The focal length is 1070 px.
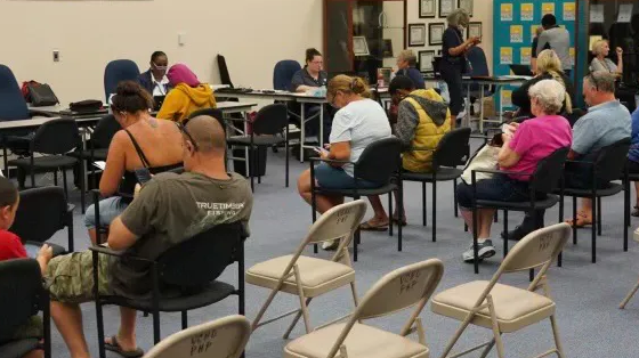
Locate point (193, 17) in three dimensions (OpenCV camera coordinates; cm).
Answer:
(-139, -179, 1182)

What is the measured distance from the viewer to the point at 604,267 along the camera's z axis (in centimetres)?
648

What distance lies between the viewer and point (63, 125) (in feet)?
26.6

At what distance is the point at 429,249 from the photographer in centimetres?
699

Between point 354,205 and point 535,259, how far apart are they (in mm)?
858

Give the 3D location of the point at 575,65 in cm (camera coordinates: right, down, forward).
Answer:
(353, -156, 1480)

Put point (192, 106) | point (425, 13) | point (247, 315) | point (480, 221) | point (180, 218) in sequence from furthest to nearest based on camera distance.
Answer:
point (425, 13) > point (192, 106) > point (480, 221) > point (247, 315) > point (180, 218)

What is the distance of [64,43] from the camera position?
34.7ft

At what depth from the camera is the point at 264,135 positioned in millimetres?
9421

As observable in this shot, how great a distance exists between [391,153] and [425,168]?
53cm

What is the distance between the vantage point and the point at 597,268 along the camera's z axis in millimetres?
6456

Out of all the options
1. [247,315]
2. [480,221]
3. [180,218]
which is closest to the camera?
[180,218]

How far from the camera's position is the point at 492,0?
16.1m

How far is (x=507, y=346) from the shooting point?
4.96m

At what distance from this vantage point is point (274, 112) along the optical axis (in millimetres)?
9276

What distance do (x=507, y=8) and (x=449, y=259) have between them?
389 inches

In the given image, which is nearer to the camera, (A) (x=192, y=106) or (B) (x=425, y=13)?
(A) (x=192, y=106)

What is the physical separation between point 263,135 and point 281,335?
14.6ft

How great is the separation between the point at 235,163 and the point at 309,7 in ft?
12.6

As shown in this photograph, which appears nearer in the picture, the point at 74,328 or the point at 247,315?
the point at 74,328

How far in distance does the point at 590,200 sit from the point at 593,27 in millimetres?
7614

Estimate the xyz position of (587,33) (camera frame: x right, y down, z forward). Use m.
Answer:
(3.68, -2.00, 14.77)

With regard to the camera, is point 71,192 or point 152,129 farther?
point 71,192
